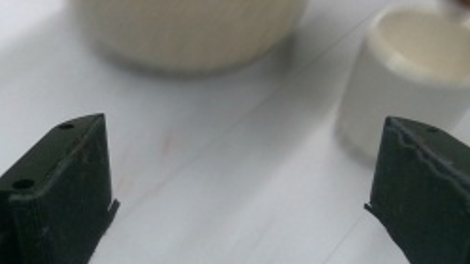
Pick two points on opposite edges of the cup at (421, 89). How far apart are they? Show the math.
Real size ≈ 5.8 cm
Edge pixels: (361, 49), (462, 116)
Size in the image = √((462 - 361)² + (116 - 49)²) = 121 px
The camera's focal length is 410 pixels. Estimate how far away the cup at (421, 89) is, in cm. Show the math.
Depth = focal length · real size / size in the image = 410 · 5.8 / 121 = 19.7 cm
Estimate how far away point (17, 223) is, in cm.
7.4
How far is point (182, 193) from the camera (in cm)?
22.3
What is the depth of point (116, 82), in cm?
27.1
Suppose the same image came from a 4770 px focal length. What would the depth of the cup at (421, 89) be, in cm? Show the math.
Depth = focal length · real size / size in the image = 4770 · 5.8 / 121 = 228.6 cm
